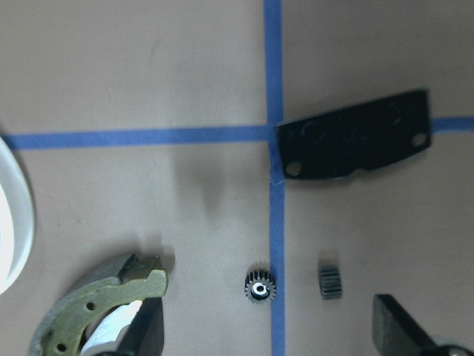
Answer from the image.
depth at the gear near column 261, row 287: 0.24 m
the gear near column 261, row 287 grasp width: 0.02 m
